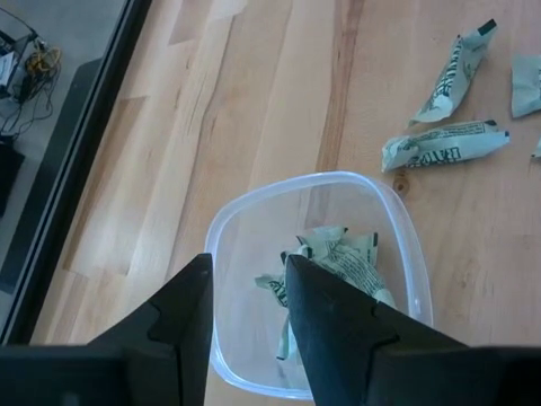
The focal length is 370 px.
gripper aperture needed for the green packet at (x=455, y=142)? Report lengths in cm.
1.7 centimetres
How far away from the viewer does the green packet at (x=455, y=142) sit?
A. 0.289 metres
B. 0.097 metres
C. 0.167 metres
C
